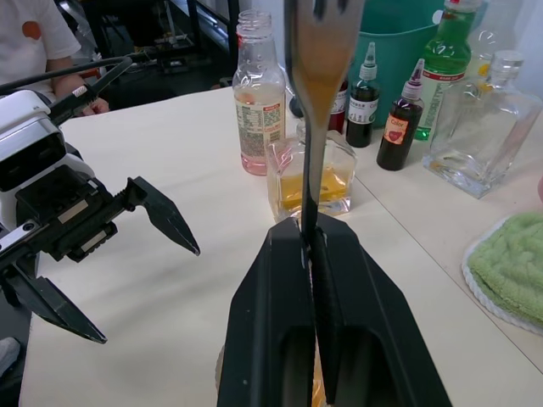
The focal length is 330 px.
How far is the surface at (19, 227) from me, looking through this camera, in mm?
191 mm
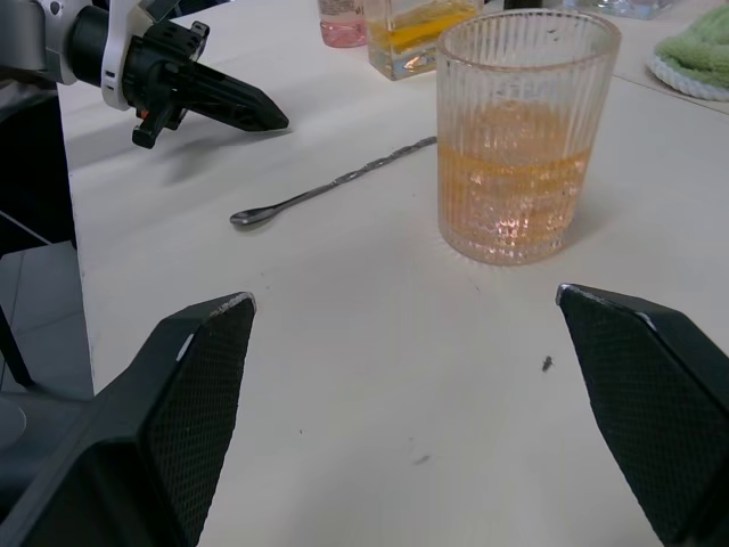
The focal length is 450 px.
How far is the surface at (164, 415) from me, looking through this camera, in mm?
61 mm
